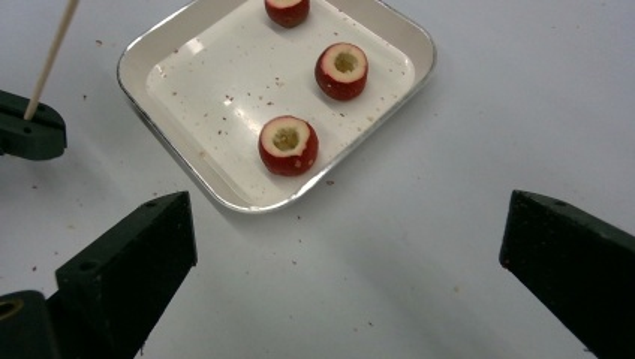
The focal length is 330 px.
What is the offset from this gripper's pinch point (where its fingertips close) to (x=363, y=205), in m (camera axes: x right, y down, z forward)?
(0.015, 0.007, 0.057)

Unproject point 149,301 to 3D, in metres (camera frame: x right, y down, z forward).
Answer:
(-0.036, 0.027, 0.070)

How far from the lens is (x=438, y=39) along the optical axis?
208 millimetres

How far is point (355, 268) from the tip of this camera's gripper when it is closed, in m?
0.06

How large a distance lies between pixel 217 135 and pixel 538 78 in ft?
0.63

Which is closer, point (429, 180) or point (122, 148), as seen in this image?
point (429, 180)

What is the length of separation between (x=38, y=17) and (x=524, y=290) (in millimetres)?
368

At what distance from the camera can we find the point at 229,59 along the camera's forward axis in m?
0.21

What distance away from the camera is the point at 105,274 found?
58 mm

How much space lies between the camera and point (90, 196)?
0.602 feet

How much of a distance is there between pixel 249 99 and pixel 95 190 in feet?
0.34

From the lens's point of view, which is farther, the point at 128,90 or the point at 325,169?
the point at 128,90

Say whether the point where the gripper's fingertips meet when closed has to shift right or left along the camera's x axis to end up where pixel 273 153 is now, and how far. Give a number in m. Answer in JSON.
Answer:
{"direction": "left", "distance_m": 0.030}

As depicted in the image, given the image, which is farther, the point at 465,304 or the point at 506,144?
the point at 506,144

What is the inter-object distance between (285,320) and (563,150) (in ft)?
0.56

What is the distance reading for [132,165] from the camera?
18.9cm

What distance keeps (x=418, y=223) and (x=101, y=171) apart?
181mm

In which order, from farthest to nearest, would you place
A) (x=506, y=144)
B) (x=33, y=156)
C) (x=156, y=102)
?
(x=156, y=102), (x=506, y=144), (x=33, y=156)

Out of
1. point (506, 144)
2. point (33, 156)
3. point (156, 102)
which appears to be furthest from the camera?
point (156, 102)

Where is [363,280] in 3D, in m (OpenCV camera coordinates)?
(0.022, 0.048, 0.155)

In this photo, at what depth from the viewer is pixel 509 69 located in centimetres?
19.5

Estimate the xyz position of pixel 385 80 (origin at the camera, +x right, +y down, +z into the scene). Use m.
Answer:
(0.041, -0.059, 0.195)

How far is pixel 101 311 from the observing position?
0.187 ft

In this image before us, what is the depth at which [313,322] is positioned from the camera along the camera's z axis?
149mm

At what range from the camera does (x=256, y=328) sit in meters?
0.15

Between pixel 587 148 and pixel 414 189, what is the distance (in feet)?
0.31

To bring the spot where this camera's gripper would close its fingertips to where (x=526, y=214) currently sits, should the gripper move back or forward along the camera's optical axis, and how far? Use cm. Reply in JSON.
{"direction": "back", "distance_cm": 3.0}
